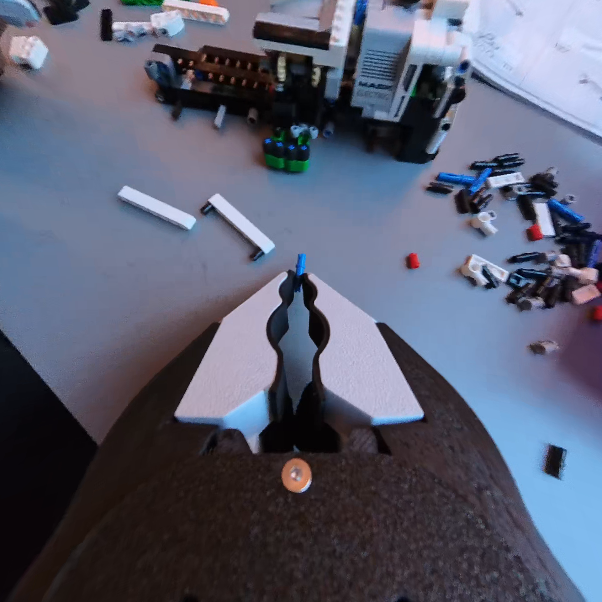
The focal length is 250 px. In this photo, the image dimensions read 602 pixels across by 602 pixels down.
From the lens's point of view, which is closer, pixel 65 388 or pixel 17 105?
pixel 65 388

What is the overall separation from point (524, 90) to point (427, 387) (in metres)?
0.27

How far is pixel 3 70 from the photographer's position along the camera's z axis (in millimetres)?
197

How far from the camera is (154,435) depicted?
0.198 feet

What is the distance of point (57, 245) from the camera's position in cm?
16.6

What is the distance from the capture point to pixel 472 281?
0.536 ft

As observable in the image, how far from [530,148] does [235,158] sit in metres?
0.22

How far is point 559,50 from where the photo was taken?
0.682 ft

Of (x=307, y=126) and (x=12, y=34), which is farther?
(x=12, y=34)

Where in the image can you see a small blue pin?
[299, 268]

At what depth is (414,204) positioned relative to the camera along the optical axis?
6.95 inches

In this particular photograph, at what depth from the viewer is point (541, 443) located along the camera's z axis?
0.461ft

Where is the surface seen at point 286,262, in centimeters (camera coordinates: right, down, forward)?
(-1.0, -2.5, 16.6)

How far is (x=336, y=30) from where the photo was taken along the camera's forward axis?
12.9 cm

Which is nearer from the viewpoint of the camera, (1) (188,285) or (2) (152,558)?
(2) (152,558)

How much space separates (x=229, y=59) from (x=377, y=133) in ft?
0.38

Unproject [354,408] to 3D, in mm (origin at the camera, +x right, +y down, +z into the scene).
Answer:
(14, 28, 66)

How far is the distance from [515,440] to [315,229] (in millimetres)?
170
